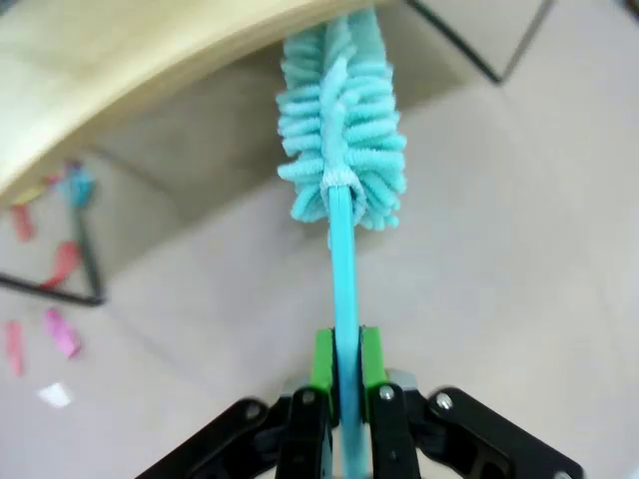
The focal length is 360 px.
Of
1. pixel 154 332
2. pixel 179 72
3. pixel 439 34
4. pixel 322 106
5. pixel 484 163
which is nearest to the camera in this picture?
pixel 179 72

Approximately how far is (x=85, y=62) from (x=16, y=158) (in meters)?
0.050

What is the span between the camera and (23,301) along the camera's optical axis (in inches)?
9.88

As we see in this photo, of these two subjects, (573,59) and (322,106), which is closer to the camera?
(322,106)

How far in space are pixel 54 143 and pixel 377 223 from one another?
152mm

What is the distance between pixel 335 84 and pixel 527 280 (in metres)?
0.203

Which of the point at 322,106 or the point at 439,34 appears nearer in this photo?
the point at 322,106

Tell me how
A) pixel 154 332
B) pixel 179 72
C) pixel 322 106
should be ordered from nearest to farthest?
pixel 179 72, pixel 322 106, pixel 154 332

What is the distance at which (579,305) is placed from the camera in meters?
0.238

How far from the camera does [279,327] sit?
0.796 feet

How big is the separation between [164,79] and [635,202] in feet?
1.297

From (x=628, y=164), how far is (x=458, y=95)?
20.0cm

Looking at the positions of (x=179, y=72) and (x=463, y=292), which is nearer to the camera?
(x=179, y=72)

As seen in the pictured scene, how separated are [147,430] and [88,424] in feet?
0.192

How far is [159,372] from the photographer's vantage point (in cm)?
23.5

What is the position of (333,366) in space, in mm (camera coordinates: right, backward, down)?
(4, -128, 44)

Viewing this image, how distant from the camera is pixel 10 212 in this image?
277 millimetres

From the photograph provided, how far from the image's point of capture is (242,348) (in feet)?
0.784

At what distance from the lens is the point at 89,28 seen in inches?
4.90

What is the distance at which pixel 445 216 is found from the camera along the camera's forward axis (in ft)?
0.856

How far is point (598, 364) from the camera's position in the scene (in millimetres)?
225

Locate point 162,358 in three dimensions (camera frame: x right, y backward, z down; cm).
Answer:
(-11.7, -23.8, 8.1)

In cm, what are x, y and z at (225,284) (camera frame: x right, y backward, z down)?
(-7.0, -25.2, 2.7)
